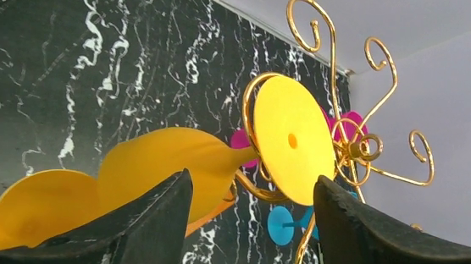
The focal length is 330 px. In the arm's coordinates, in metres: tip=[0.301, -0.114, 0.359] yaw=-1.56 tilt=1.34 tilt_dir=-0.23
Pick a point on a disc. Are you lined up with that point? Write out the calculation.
Disc: pixel (290, 124)
Going straight down, the gripper lands at: (45, 229)
Error right in the image ≈ 0.034 m
Error up in the image ≈ 0.039 m
Image right, in the arm's axes = (cos(yaw), sin(yaw)) = (cos(-1.56), sin(-1.56)) = (0.011, -1.000)
Image up, in the arm's axes = (-sin(yaw), cos(yaw)) = (1.000, 0.011)
Move = error right × image right + error up × image up = 0.034 × (0.011, -1.000) + 0.039 × (1.000, 0.011) = (0.039, -0.034) m
New position = tip + move = (0.301, -0.114) + (0.039, -0.034) = (0.340, -0.148) m
Length of the move = √(0.039² + (-0.034)²) = 0.052 m
Lined up (within 0.02 m)? 0.052 ≥ 0.02, so no
